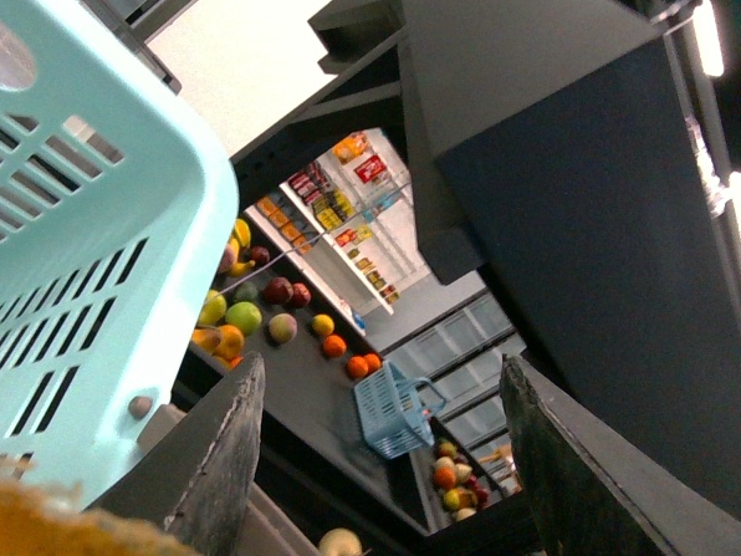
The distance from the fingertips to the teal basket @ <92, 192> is 22.5 cm.
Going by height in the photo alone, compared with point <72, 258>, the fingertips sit lower.
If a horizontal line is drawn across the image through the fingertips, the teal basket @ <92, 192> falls above it.
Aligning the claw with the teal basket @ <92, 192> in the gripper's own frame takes 14.3 cm to the left and 3.1 cm down.
